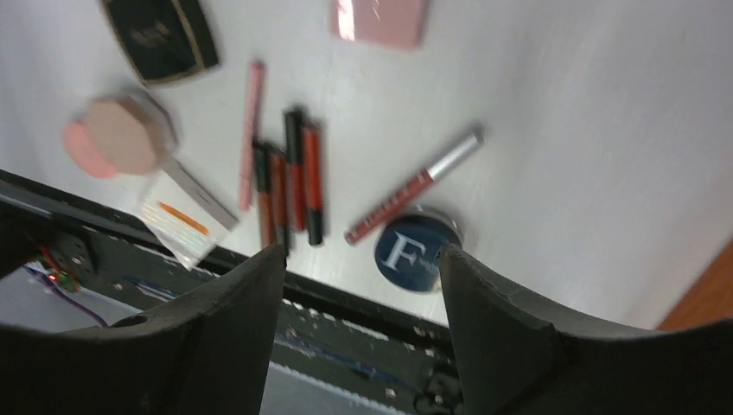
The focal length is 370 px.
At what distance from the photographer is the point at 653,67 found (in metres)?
0.190

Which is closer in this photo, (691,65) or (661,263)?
(691,65)

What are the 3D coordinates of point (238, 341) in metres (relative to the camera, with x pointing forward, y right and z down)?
(0.095, -0.032, 0.034)

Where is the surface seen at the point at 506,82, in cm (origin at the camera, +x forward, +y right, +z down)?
(21.5, 8.2, -7.3)

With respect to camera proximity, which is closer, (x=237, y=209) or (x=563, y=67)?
(x=563, y=67)

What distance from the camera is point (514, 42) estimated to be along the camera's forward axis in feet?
0.666

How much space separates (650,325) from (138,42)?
16.23 inches

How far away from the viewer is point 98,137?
0.985ft

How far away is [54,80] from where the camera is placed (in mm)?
321

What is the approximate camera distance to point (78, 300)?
1.694 feet

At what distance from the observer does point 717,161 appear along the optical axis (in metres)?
0.203

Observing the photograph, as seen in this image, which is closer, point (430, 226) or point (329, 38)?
point (329, 38)

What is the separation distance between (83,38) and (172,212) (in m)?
0.152

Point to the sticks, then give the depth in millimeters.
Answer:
(290, 177), 290 millimeters

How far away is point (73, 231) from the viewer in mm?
419

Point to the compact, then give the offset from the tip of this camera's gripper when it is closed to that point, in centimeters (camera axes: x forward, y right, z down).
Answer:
[162,36], offset (9.5, -13.2, -13.0)

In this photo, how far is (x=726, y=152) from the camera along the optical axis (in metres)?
0.200

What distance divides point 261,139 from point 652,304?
30.7 cm

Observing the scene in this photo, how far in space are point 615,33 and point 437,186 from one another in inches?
5.10
